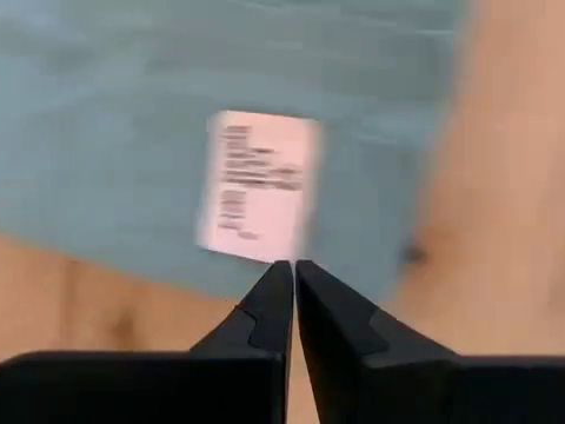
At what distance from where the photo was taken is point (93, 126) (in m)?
0.145

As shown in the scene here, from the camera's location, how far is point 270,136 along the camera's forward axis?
13.9 cm

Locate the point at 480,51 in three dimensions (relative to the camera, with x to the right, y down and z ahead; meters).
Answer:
(0.065, -0.053, 0.131)

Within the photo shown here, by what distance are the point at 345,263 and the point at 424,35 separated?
0.082 meters

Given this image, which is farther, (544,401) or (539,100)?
(539,100)

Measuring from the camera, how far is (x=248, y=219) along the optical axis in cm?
14.2

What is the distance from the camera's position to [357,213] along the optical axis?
14.0cm

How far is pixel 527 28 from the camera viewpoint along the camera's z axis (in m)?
0.129

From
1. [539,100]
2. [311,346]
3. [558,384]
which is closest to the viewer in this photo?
[558,384]

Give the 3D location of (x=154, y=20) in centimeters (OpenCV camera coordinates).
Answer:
(-4.8, -7.2, 13.9)

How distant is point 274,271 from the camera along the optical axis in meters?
0.098

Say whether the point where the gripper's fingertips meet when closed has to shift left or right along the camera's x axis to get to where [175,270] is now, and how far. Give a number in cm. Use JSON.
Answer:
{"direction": "left", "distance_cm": 4.3}

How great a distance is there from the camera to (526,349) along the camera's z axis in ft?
0.457

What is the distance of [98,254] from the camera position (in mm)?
151

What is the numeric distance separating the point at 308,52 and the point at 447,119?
53mm

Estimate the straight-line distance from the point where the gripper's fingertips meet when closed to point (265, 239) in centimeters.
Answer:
3.5

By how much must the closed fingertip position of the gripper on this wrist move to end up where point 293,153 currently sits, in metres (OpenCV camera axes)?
(0.003, -0.041, 0.030)

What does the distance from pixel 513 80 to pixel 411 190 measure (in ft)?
0.155

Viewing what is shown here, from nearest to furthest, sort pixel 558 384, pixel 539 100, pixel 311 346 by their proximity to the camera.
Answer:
pixel 558 384, pixel 311 346, pixel 539 100

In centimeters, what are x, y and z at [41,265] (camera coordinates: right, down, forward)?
(-10.3, 2.3, 15.4)

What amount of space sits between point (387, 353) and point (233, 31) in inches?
4.80

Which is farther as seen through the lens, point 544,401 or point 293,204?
point 293,204

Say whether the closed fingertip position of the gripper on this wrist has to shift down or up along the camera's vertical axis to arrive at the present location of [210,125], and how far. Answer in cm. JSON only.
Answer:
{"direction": "up", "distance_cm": 5.3}

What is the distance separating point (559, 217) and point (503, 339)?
0.151 feet

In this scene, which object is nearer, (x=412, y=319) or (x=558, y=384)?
(x=558, y=384)

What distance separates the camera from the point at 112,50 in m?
0.142
